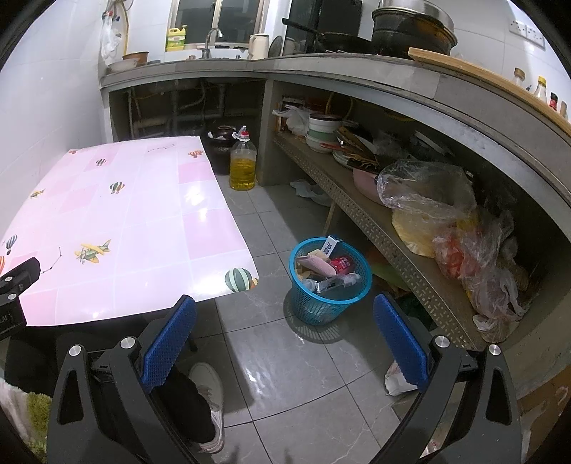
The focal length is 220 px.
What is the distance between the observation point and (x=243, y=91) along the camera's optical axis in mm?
1325

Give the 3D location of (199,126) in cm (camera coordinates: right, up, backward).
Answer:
(-62.0, 81.4, -140.7)

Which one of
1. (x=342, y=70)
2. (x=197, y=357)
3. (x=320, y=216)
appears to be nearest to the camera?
(x=342, y=70)

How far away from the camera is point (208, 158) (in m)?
1.340

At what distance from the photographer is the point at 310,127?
88.9 cm

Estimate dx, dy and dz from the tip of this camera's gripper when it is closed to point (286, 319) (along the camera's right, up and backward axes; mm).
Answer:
(11, -249, -579)

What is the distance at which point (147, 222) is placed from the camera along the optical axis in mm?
281

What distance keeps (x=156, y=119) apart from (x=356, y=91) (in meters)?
1.560

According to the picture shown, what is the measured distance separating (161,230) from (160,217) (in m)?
0.033

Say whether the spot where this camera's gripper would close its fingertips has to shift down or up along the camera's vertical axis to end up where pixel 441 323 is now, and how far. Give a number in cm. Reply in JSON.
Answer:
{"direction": "down", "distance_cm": 16.1}

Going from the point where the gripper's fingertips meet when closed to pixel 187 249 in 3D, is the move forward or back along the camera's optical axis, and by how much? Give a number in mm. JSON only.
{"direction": "forward", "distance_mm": 125}

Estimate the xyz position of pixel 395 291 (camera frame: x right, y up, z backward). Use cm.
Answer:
(42.1, -20.9, -72.3)

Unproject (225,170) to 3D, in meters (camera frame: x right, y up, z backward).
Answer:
(-0.383, 0.440, -1.391)

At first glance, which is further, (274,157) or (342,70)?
(274,157)

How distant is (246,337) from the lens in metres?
0.639

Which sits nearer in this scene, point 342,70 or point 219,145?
point 342,70

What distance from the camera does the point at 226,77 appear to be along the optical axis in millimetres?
1099

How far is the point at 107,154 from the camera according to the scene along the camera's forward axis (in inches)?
18.50

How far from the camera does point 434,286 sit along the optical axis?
15.74 inches

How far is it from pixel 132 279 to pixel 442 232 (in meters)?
0.584

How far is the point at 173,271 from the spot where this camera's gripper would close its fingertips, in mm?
158

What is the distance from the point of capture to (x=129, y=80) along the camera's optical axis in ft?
2.521

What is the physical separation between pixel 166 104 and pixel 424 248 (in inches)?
70.90

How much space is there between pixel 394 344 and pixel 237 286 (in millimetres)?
180

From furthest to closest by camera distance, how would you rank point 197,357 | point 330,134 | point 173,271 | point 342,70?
point 330,134 → point 197,357 → point 342,70 → point 173,271

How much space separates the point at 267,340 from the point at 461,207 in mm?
661
